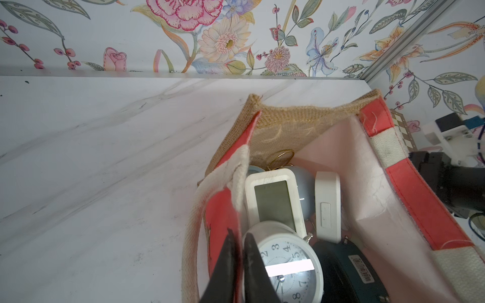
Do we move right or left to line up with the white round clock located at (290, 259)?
Right
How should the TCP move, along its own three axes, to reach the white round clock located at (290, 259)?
Right: 1.9 inches, down: 2.8 inches, forward: 1.4 inches
